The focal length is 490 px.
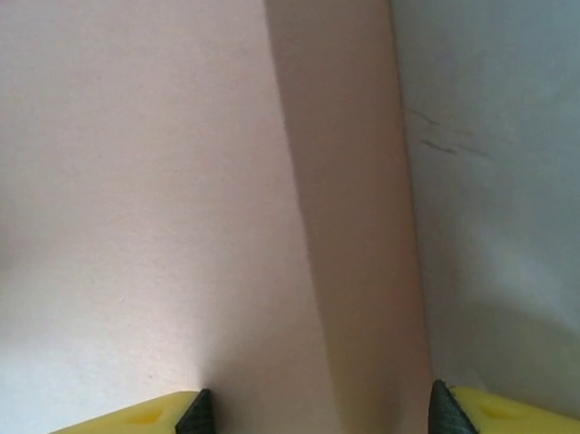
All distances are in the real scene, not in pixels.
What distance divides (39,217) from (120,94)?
0.134 ft

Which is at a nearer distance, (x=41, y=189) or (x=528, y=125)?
(x=528, y=125)

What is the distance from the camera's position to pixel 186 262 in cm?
8.3

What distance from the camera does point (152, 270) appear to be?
8.8 centimetres

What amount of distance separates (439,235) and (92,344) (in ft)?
0.258

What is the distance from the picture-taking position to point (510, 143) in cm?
7.3

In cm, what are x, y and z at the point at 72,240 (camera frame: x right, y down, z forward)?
(-4.3, 0.5, 9.9)

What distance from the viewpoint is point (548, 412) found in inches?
2.91

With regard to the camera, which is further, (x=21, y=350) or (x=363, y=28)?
(x=21, y=350)

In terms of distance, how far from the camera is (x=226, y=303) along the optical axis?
81 millimetres

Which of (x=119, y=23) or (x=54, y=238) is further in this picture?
(x=54, y=238)

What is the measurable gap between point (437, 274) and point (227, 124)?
0.179 ft

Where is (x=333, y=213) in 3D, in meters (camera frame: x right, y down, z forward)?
(0.007, -0.001, 0.073)

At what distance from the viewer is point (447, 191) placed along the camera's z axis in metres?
0.089

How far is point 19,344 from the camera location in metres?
0.133

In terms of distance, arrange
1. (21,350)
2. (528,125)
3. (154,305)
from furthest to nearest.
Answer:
1. (21,350)
2. (154,305)
3. (528,125)

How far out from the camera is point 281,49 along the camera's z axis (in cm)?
6.3

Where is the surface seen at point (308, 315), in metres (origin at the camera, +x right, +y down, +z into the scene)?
(0.003, 0.015, 0.072)

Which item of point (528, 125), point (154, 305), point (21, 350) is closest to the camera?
point (528, 125)

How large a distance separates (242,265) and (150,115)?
0.087 ft

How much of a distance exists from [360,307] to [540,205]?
0.104 feet

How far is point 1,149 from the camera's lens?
0.336 ft
